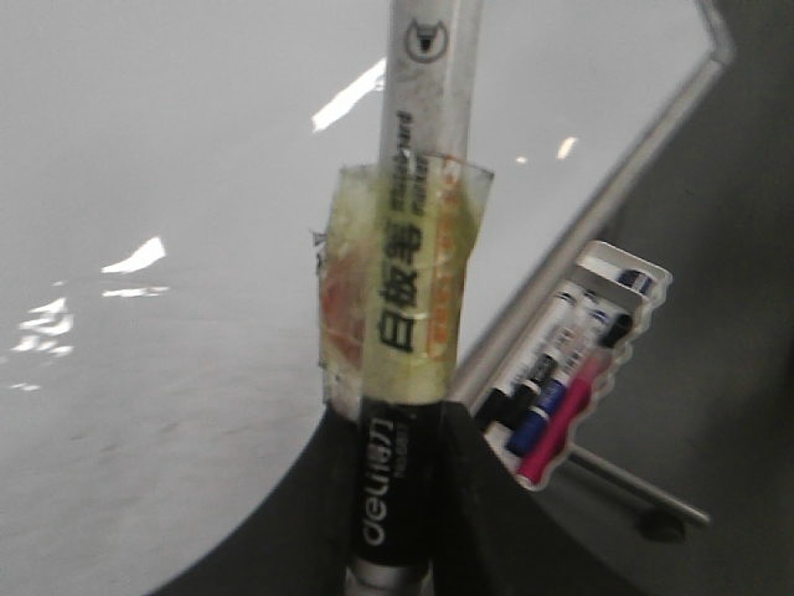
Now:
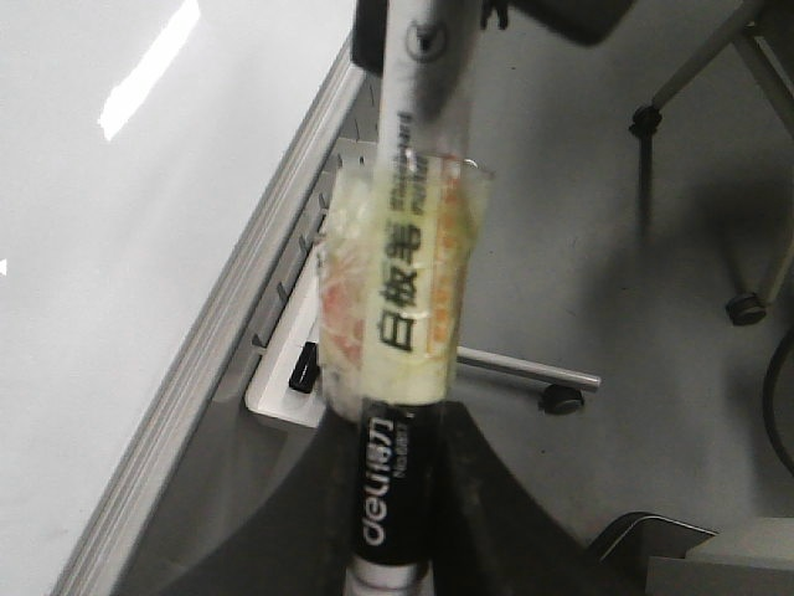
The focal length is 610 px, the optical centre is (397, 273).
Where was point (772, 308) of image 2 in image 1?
out of view
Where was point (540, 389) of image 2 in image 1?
[642, 509]
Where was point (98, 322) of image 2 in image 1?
hidden
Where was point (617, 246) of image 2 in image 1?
[756, 390]
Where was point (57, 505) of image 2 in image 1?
hidden
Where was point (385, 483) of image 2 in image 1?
moved
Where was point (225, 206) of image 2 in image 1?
[523, 258]
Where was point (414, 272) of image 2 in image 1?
moved
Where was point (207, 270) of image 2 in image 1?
[501, 304]
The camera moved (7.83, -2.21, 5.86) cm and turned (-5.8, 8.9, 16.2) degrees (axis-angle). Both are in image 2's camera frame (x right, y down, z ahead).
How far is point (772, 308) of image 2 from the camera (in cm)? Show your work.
Match in image 1: out of view, so can't triangulate
Estimated depth ≈ 119.4 cm
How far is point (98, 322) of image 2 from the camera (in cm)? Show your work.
Match in image 1: hidden, so can't triangulate
Estimated depth ≈ 21.5 cm
